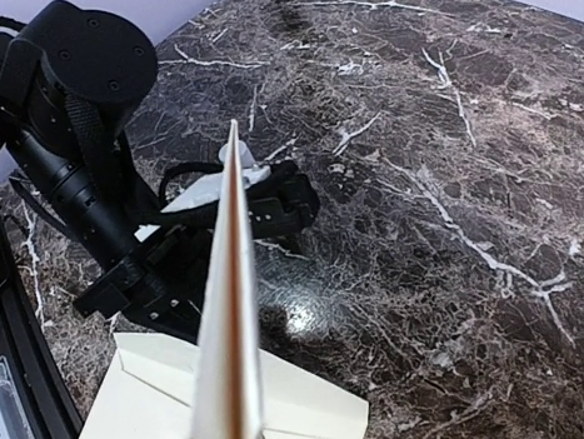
Input: pixel 61,208 further than 20 in from cam
True or false?
Output: false
Input: quick check: pixel 453,328 or pixel 334,15 closer to cam? Answer in a sentence.
Output: The nearer to the camera, of pixel 453,328 and pixel 334,15, is pixel 453,328.
Input: Which one is closer up, pixel 144,307 or pixel 111,144? Answer in a sentence.
Output: Checking pixel 144,307 against pixel 111,144, the one with less depth is pixel 111,144.
Input: Could you tell me how far apart pixel 453,328 and pixel 208,193 really are, in inches? Answer in a sentence.
Output: As the crow flies, pixel 453,328 to pixel 208,193 is 7.6 in.
Input: Is it pixel 484,235 or pixel 208,193 that's farther from the camera? Answer in a sentence.
Output: Of the two, pixel 484,235 and pixel 208,193, the farther is pixel 484,235.
Input: Measure how far pixel 61,208 and pixel 111,144 are from each other. I need it in inches. Answer in a sentence.
Output: The actual distance between pixel 61,208 and pixel 111,144 is close to 2.1 in.
